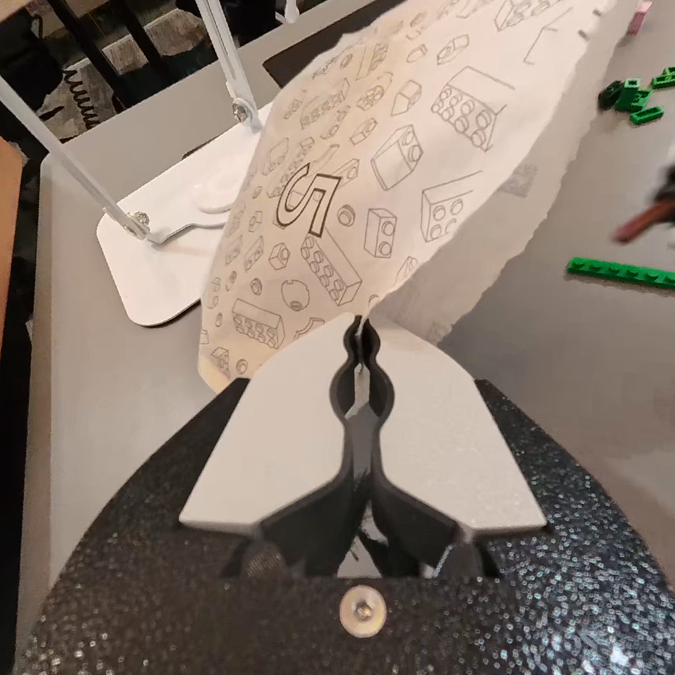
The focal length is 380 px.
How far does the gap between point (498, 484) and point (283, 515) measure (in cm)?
3.9

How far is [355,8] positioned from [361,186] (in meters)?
0.434

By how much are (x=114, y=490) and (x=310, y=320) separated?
158 mm

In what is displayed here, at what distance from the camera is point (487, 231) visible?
0.356ft

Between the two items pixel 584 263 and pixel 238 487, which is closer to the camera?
pixel 238 487

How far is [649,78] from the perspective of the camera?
24.6cm

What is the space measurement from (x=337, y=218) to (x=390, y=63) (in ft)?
0.183

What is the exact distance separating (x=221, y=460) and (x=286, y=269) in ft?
0.288

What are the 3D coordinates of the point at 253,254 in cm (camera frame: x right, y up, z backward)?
(-3.5, 3.5, -16.6)

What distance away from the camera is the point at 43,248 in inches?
14.33

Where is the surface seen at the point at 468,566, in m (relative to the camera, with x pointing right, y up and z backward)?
(0.020, -0.034, -0.056)

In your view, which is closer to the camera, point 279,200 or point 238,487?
point 238,487

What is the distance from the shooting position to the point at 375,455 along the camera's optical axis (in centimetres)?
7.5

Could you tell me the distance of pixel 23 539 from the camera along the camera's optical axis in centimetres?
21.7

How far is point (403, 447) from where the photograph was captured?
77 mm

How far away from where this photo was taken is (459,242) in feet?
0.363

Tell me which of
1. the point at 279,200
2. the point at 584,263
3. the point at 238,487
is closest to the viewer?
the point at 238,487

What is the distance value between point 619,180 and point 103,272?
0.366m

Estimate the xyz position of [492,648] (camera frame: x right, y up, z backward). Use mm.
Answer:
(19, -38, -45)

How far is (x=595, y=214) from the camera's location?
20.8 cm

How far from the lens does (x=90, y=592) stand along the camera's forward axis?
0.056 metres

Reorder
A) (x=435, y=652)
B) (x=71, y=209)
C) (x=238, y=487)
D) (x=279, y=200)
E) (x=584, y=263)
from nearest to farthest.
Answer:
1. (x=435, y=652)
2. (x=238, y=487)
3. (x=279, y=200)
4. (x=584, y=263)
5. (x=71, y=209)

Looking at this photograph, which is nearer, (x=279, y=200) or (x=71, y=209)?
(x=279, y=200)
